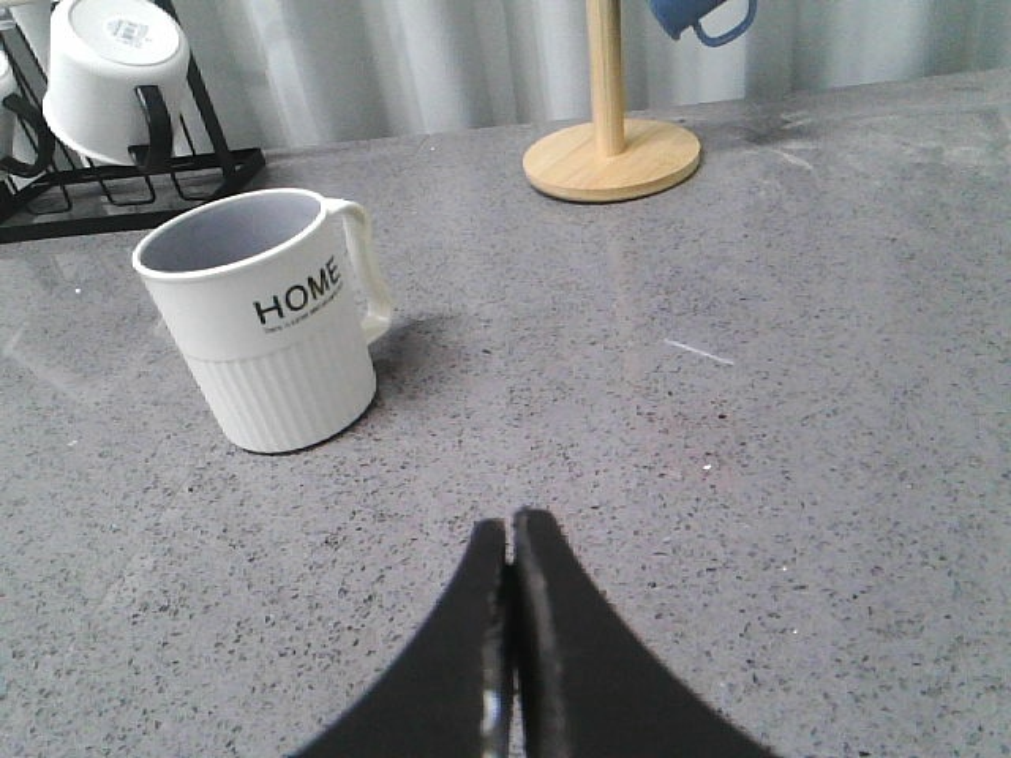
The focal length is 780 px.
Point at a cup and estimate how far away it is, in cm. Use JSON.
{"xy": [285, 322], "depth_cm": 32.1}
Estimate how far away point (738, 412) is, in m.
0.33
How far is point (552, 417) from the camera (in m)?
0.35
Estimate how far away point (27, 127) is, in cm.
60.7
